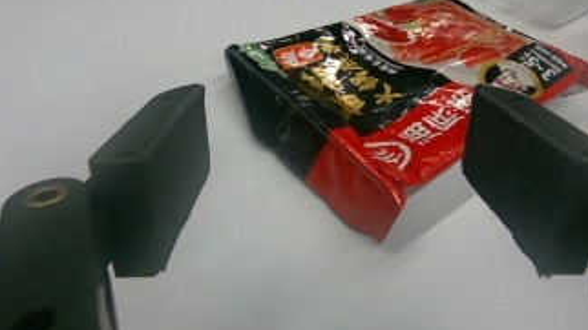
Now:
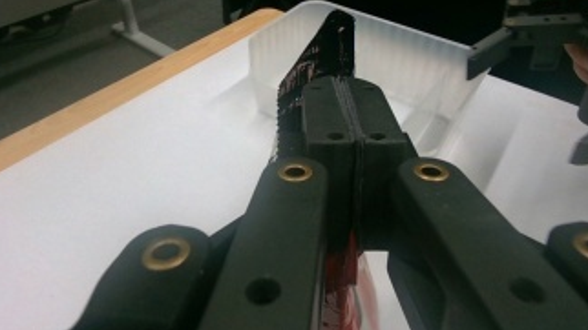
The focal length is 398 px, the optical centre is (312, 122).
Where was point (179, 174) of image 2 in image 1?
out of view
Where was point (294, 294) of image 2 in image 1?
on the gripper
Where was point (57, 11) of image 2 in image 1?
out of view
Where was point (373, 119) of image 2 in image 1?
on the gripper
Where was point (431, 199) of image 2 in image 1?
on the gripper
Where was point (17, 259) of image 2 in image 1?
out of view
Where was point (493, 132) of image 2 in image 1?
out of view
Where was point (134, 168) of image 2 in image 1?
out of view
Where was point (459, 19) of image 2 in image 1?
out of view
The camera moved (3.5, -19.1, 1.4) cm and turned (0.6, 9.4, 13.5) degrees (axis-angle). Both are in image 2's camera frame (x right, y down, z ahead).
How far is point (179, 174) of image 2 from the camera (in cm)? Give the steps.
Match in image 1: out of view, so can't triangulate
Estimated depth ≈ 39.8 cm
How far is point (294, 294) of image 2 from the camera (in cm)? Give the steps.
Match in image 1: it moves with the camera, so can't triangulate
Estimated depth ≈ 5.0 cm
